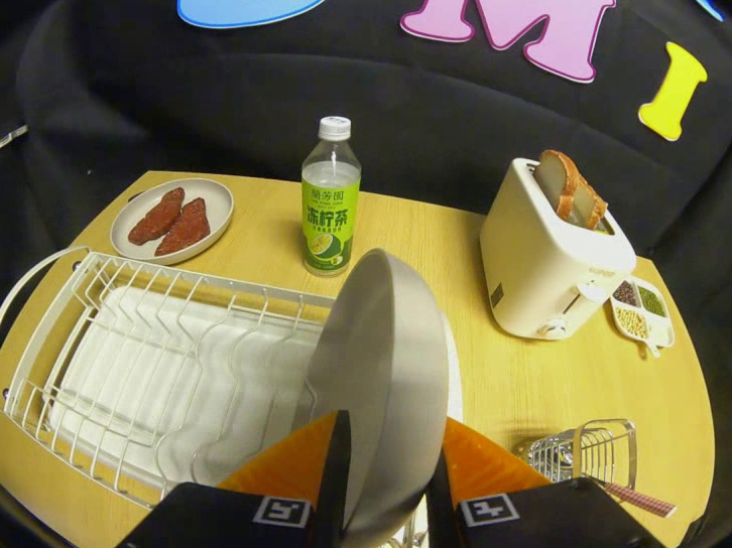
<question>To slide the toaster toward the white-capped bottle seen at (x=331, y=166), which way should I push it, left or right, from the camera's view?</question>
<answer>left</answer>
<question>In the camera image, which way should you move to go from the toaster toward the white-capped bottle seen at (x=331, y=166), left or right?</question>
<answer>left</answer>
